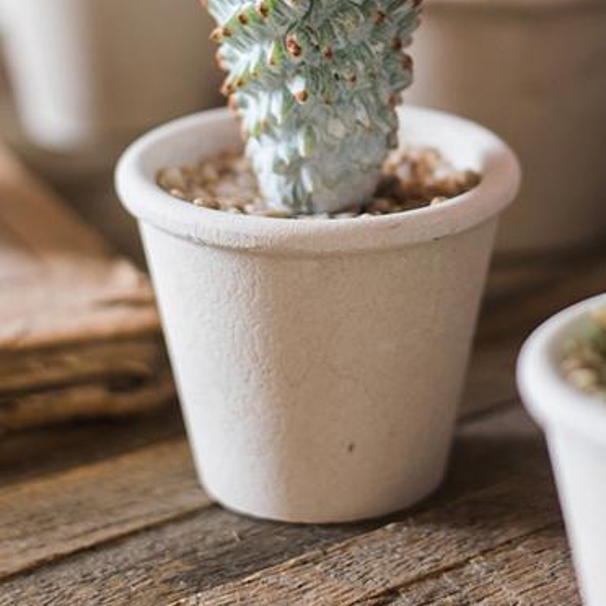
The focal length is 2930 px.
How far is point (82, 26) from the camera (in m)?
0.87
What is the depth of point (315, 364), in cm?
60.1
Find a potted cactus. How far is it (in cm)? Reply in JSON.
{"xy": [313, 183], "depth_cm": 60.9}
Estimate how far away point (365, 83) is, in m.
0.60
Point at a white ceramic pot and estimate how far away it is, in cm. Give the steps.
Location: (316, 326)
Endpoints: (225, 111), (333, 522)
Size in pixels = √((333 − 225)² + (522 − 111)²) = 425 px
Physical size ≈ 8.8 cm
Distance from the camera = focal length × physical size / size in pixels = 2930 × 8.8 / 425 = 60.7 cm
